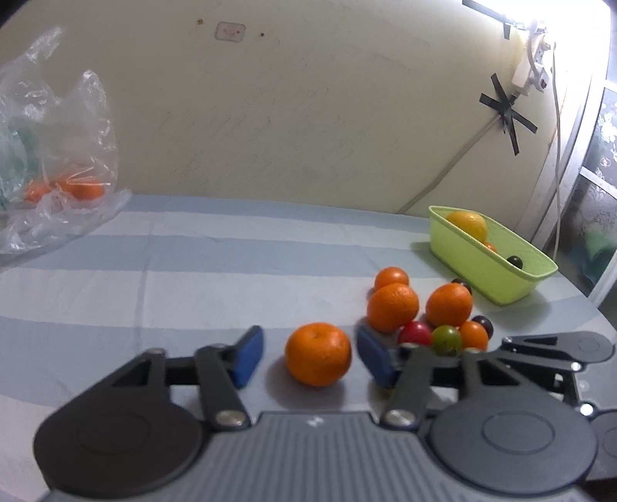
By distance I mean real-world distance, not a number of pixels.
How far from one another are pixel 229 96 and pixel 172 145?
0.092 metres

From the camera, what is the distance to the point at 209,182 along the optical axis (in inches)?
13.75

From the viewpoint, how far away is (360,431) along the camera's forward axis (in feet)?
0.176

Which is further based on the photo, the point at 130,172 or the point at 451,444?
the point at 130,172

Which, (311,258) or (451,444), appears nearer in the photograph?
(451,444)

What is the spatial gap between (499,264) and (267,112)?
324 mm

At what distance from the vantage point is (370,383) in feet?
0.547

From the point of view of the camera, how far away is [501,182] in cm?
52.7

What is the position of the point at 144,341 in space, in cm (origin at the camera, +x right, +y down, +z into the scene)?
(-10.5, 4.7, 14.9)

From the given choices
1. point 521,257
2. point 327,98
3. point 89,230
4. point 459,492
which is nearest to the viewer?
point 459,492

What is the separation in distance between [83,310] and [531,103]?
0.790 metres

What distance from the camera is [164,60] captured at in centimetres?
23.7

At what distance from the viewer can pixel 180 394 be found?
127mm

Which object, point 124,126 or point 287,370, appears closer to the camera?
point 287,370

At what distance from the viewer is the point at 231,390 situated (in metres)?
0.074

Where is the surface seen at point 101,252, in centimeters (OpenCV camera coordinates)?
(-18.9, -1.1, 20.4)

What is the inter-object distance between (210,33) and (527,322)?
50.0 centimetres

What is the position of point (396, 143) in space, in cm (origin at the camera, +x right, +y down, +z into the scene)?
(12.7, -18.7, 40.4)

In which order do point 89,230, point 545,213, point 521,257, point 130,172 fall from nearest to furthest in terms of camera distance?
point 89,230, point 130,172, point 521,257, point 545,213

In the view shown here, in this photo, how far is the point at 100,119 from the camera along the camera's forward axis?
0.714 ft

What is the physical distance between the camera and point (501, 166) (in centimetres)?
49.9

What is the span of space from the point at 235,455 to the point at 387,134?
433 mm
